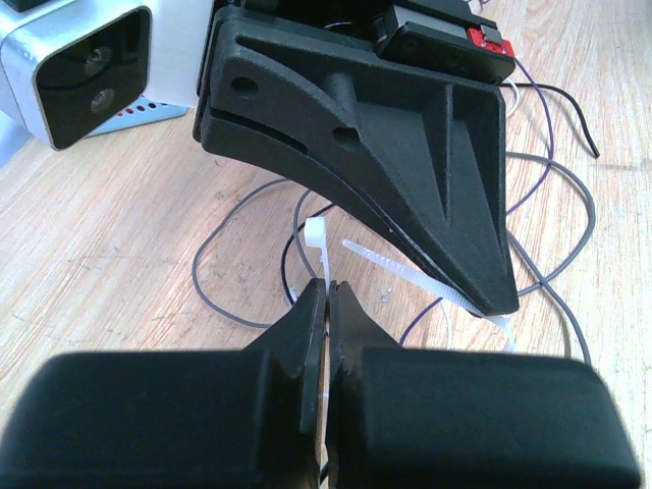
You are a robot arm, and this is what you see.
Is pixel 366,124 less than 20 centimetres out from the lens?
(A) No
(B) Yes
(B)
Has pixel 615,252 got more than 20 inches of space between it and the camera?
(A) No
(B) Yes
(A)
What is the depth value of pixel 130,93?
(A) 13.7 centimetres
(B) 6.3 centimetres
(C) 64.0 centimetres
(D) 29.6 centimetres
(A)
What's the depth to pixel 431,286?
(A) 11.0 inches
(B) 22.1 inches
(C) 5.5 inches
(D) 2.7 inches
(C)
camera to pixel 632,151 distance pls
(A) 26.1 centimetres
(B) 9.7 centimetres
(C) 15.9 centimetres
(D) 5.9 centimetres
(A)
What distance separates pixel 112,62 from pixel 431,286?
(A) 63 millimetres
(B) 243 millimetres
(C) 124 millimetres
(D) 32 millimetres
(C)
